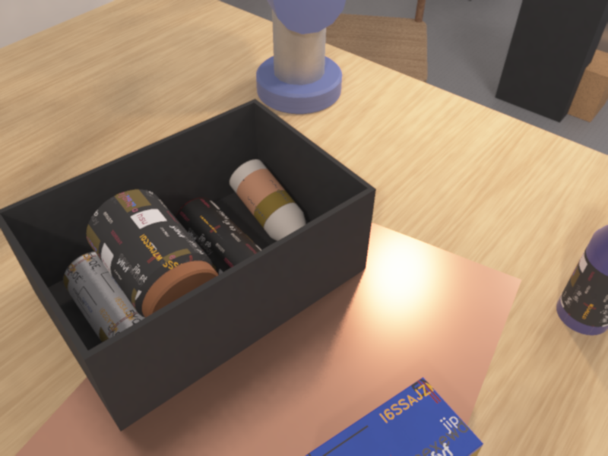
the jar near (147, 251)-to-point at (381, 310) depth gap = 10.4cm
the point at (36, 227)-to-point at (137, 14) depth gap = 50.4cm
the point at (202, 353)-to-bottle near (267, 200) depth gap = 11.3cm
